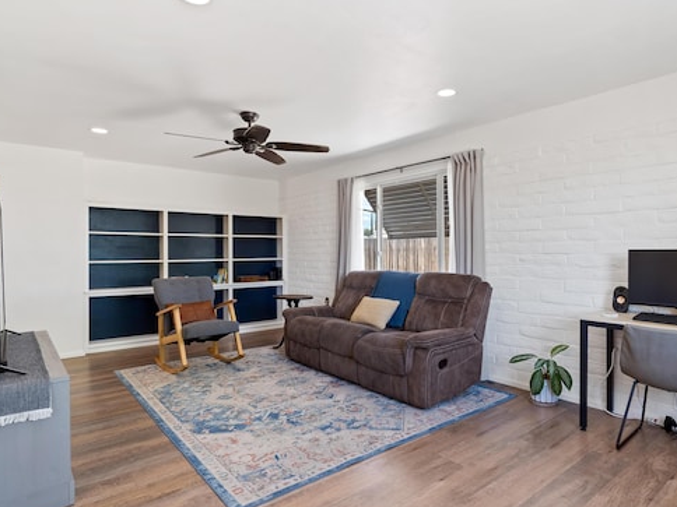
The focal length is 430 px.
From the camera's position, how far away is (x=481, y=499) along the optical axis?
2.02 meters

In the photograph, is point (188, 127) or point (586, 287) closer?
point (586, 287)

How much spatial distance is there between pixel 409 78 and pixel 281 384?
8.84 ft

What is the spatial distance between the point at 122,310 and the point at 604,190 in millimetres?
5528

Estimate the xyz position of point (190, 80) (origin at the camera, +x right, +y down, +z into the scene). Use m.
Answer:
(-1.01, -1.19, 3.03)

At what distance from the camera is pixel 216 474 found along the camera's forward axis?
231 centimetres

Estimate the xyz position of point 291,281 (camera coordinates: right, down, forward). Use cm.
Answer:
(-71, 44, 670)

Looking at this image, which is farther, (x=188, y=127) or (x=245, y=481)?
(x=188, y=127)

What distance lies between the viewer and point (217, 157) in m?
5.38

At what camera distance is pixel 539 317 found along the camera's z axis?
3.52 meters

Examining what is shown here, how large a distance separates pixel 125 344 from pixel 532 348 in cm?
470

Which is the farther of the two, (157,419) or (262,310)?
(262,310)

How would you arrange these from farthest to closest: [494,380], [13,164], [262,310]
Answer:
[262,310] > [13,164] > [494,380]

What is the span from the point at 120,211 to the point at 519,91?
16.1 feet

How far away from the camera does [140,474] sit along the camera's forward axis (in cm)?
236

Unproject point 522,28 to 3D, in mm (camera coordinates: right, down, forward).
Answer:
(997, -1216, 2275)

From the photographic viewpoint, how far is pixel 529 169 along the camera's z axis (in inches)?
142

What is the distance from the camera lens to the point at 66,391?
82.7 inches

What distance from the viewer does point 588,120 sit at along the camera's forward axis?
323 cm

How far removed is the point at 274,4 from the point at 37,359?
2.24 m

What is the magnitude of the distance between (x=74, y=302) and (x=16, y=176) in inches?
57.3

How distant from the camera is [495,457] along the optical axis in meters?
2.42

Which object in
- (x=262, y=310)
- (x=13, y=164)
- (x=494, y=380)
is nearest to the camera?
(x=494, y=380)
